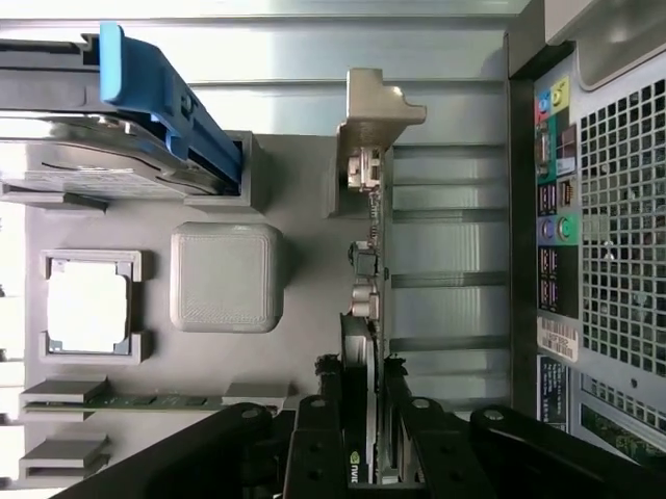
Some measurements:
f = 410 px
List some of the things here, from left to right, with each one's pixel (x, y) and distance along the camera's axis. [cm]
hard drive with blue handle: [106, 114], 9.6 cm
gray plastic box: [226, 278], 10.5 cm

